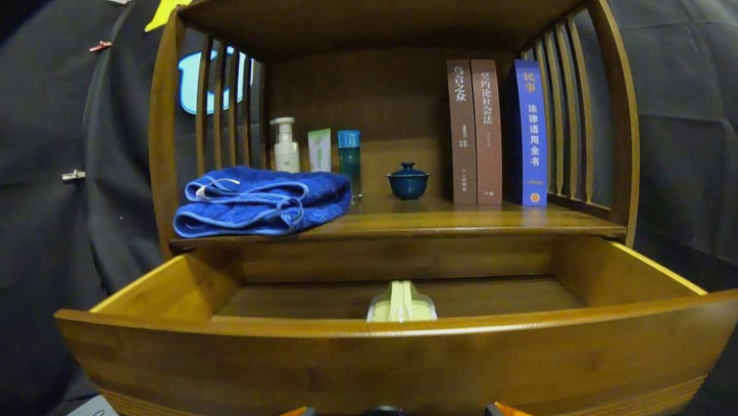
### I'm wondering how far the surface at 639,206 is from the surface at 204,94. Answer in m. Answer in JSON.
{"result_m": 1.030}

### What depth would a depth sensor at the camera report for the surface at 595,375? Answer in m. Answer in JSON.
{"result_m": 0.132}

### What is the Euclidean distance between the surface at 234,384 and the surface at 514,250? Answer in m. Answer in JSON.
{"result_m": 0.404}

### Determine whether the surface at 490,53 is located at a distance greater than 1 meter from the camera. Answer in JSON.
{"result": false}

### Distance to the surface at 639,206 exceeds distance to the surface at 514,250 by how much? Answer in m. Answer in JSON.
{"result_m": 0.275}

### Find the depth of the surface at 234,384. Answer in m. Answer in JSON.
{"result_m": 0.150}

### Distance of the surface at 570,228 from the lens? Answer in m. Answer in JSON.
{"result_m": 0.303}

